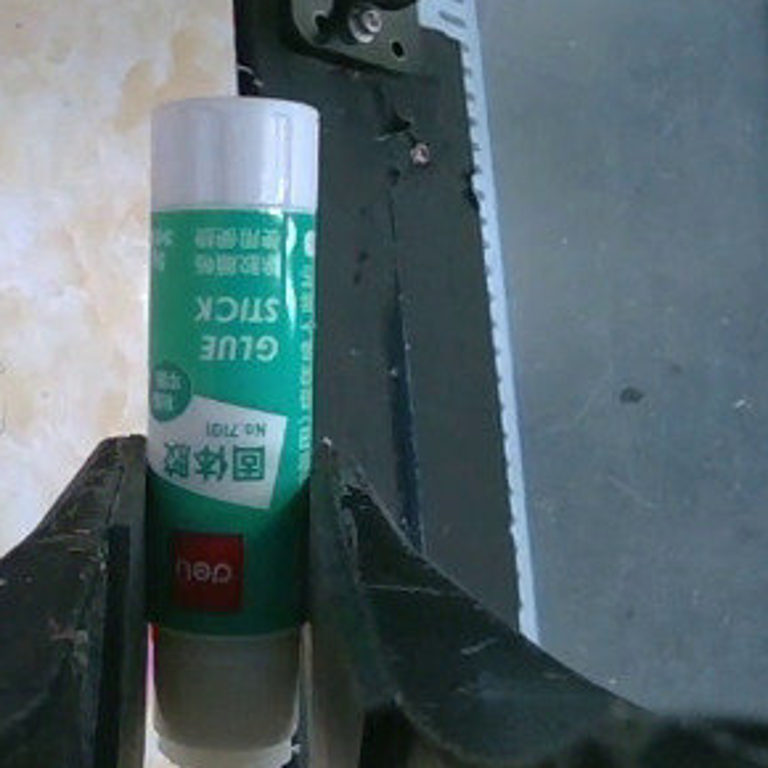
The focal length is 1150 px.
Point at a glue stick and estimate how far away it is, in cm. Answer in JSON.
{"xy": [234, 144], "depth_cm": 12.4}
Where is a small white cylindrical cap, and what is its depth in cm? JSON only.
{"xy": [226, 676], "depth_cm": 12.7}
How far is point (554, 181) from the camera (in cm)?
50.7
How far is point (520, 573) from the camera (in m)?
0.437
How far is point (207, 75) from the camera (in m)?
0.388
